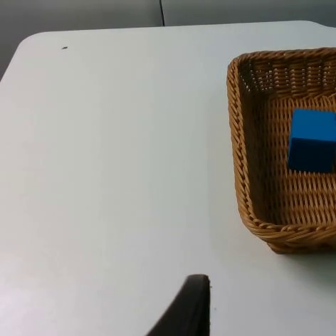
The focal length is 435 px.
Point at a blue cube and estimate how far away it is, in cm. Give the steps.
Position in the image: (312, 140)
Endpoints: (311, 171), (315, 109)
Span in pixels = √((315 − 311)² + (171 − 109)²) = 62 px
Physical span ≈ 7.2 cm
Depth = focal length × physical span ÷ span in pixels = 435 × 7.2 ÷ 62 = 50.5 cm
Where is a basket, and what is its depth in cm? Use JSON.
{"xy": [238, 164], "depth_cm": 45.4}
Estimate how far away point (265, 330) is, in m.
0.403
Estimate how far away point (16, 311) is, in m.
0.424
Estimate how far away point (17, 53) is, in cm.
72.2
